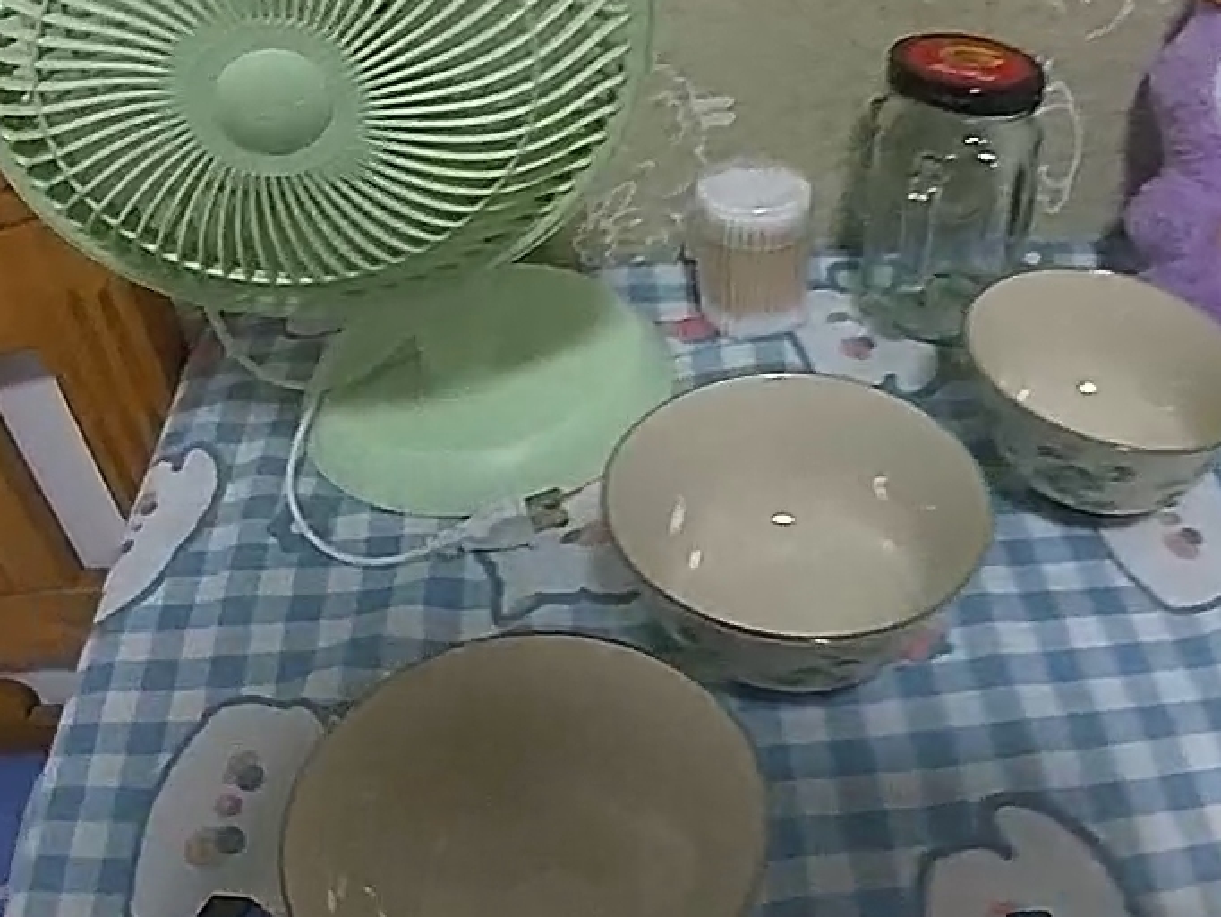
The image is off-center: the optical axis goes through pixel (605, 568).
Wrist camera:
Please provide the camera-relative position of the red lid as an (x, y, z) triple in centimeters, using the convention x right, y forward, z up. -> (14.9, 41.8, 23.7)
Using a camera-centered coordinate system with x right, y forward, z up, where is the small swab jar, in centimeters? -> (5.9, 48.2, 16.9)
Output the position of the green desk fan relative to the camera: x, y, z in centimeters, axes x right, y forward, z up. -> (-8.6, 26.7, 14.5)
